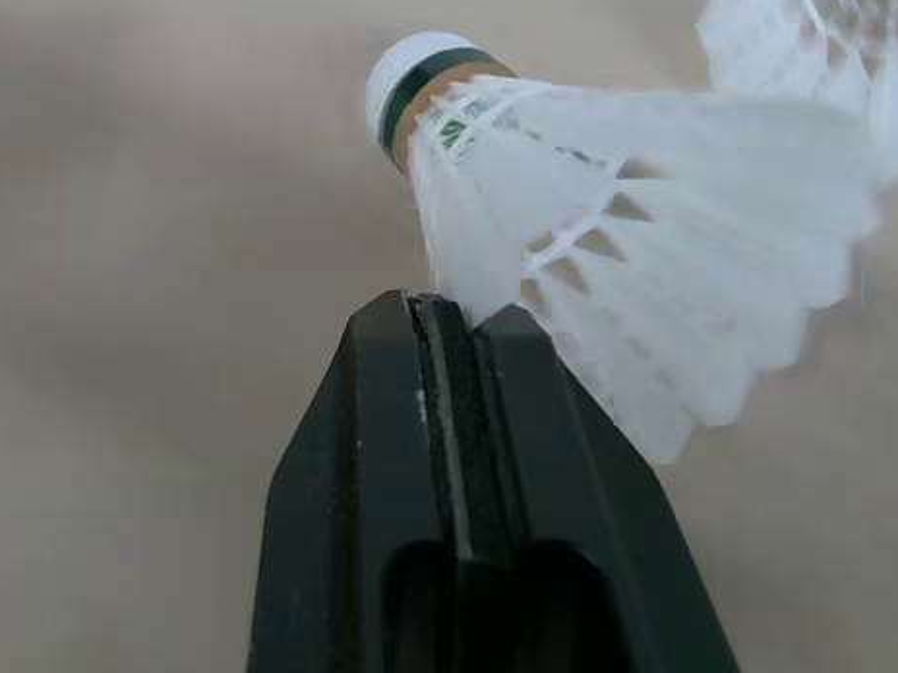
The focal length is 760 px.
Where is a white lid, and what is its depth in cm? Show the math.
Pixel: (428, 45)
Edge pixels: (366, 109), (449, 33)
Span in pixels = √((449 − 366)² + (109 − 33)²) = 113 px
Physical span ≈ 2.3 cm
Depth = focal length × physical span / span in pixels = 760 × 2.3 / 113 = 15.5 cm
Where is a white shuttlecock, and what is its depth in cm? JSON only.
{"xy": [668, 229], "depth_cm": 11.5}
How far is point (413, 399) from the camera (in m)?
0.067
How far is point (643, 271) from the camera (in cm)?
11.3
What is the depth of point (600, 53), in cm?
17.5
